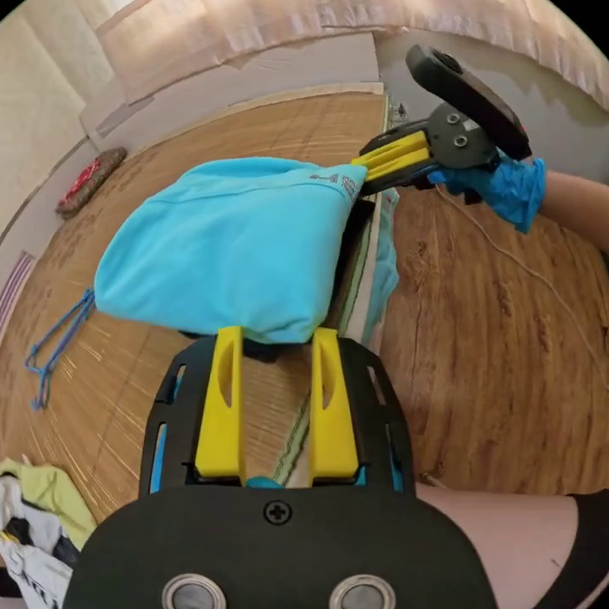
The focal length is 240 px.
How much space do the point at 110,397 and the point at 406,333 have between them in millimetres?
796

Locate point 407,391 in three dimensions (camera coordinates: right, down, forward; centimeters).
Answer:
(31.6, 25.5, 64.4)

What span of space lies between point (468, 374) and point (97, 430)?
3.053 feet

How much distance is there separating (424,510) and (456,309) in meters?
0.867

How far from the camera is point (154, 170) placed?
28.27 inches

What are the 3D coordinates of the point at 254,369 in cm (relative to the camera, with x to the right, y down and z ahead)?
(-5.3, 6.8, 24.0)

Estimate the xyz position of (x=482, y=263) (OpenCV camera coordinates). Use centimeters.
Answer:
(72.5, -18.4, 81.0)

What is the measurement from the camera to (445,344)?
0.692 m

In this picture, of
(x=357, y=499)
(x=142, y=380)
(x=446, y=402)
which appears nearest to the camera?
(x=357, y=499)

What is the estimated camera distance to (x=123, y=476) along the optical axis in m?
0.196

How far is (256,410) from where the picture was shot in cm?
21.7

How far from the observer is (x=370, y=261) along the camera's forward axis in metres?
0.292

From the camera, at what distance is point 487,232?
0.879 m

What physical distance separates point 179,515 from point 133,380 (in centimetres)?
32.6

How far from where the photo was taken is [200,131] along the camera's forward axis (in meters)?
0.812

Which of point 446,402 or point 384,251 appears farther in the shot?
point 446,402

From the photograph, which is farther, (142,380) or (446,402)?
(446,402)

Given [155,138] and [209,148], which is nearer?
[209,148]

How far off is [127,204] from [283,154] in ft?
1.866

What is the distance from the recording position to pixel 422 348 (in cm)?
70.3

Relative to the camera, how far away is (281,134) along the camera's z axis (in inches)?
21.43

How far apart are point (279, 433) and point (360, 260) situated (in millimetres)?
218

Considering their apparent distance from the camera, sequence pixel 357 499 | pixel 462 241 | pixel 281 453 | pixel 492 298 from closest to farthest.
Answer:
pixel 357 499
pixel 281 453
pixel 492 298
pixel 462 241
